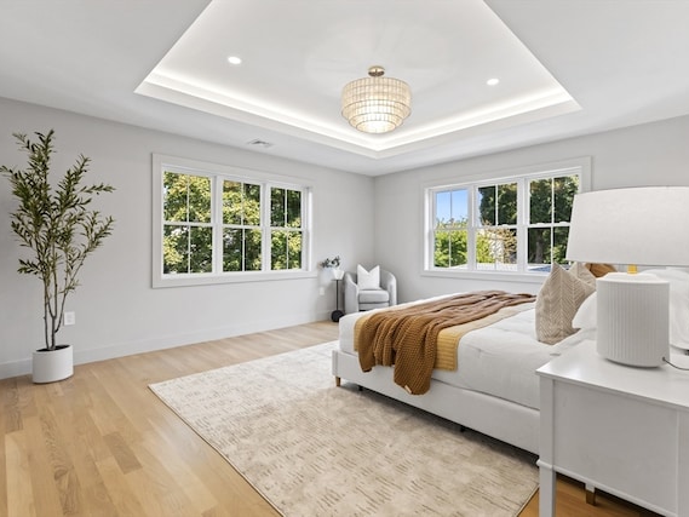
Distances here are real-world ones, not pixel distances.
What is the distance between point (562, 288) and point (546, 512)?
1.22m

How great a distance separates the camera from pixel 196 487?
1.82 meters

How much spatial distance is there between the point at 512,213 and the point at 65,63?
493cm

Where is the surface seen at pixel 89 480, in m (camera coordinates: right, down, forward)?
(-1.28, 1.11, 1.89)

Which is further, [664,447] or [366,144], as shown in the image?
[366,144]

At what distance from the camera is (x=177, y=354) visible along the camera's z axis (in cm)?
405

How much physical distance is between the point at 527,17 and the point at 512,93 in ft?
5.40

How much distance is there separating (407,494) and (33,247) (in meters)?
3.71

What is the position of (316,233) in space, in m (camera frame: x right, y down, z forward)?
(-0.43, -0.40, 5.77)

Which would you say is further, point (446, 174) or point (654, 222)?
point (446, 174)

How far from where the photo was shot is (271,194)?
17.6 ft

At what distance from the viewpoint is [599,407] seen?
3.71 feet

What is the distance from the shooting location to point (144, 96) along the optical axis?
10.7 ft

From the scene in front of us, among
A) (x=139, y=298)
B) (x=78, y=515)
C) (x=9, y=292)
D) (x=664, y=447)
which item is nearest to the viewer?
(x=664, y=447)

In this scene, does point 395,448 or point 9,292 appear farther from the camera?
point 9,292

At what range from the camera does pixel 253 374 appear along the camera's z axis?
3.36m

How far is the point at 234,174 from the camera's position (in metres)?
4.85

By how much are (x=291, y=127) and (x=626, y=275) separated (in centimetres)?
371

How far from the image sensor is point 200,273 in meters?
4.66

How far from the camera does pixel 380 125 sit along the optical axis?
10.3 ft

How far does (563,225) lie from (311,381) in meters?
3.57

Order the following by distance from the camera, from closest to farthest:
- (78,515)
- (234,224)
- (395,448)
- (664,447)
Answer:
(664,447)
(78,515)
(395,448)
(234,224)

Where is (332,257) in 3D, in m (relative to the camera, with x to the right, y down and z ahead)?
(-0.19, -0.02, 5.98)
